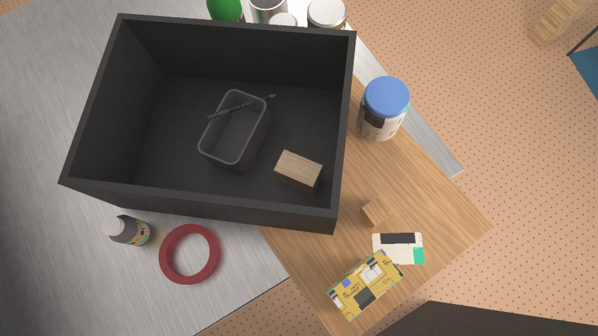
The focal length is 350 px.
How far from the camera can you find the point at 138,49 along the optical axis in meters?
0.645

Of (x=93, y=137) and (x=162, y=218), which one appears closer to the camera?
(x=93, y=137)

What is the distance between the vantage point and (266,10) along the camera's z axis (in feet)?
2.271

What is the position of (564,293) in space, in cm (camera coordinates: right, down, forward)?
(105.2, 49.9, 140.2)

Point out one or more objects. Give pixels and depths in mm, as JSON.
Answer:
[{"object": "card", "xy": [400, 247], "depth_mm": 615}, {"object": "jar", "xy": [382, 108], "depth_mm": 576}, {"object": "bottle", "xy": [127, 230], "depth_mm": 570}]

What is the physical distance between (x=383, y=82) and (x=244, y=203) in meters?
0.308

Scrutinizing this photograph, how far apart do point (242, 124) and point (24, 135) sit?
45.3cm

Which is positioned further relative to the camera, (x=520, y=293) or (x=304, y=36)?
(x=520, y=293)

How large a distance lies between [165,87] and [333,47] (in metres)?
0.371

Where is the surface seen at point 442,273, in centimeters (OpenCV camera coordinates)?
(58.7, 43.1, 145.1)

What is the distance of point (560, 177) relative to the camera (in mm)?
1547

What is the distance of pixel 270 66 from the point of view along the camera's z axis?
66.3 centimetres

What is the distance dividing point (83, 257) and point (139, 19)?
43.1 centimetres

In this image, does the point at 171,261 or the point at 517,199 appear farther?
the point at 517,199

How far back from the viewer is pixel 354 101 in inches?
27.88

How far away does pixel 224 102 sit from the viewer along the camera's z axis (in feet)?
2.128

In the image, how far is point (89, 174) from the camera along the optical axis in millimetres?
551

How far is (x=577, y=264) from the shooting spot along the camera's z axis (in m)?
1.433
